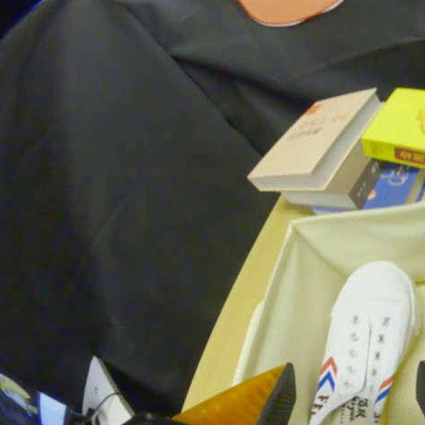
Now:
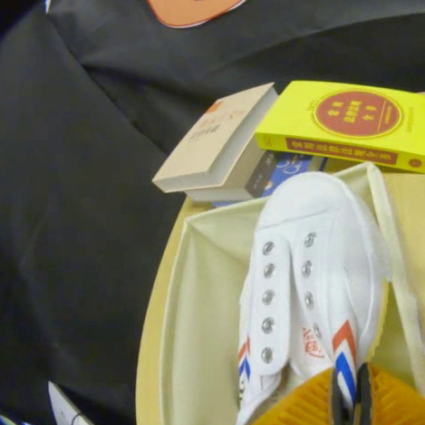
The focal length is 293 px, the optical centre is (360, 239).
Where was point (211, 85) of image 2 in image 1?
[309, 86]
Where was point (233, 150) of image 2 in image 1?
[336, 155]
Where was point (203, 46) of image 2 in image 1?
[300, 46]
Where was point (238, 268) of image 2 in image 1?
[335, 277]
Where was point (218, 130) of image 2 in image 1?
[320, 132]
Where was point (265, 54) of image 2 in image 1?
[365, 59]
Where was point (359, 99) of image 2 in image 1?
out of view
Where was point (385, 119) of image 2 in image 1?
out of view
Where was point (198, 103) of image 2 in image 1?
[294, 103]
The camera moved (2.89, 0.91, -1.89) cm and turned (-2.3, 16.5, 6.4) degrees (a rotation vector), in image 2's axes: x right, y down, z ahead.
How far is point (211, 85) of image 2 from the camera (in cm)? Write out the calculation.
Same point in image 1: (309, 86)
Lens distortion: too large to triangulate
Estimated depth: about 57.1 cm
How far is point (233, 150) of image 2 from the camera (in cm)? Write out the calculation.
Same point in image 1: (336, 155)
Lens distortion: too large to triangulate
Estimated depth: about 40.9 cm
